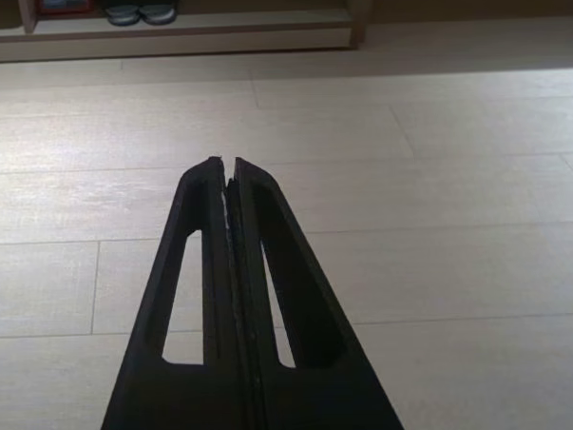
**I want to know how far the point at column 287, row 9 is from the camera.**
Roughly 1.58 m from the viewpoint.

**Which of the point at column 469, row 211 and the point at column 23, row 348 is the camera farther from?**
The point at column 469, row 211 is farther.

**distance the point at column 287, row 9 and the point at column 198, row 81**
The distance is about 0.32 m.

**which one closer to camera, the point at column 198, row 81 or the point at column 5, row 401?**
Closer: the point at column 5, row 401

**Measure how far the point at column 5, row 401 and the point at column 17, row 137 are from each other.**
Close to 0.62 m.

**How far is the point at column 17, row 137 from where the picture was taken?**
1.22 m, roughly.

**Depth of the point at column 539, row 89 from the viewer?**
The depth is 1.52 m.

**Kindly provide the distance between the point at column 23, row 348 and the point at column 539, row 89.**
About 1.25 m, straight-line.

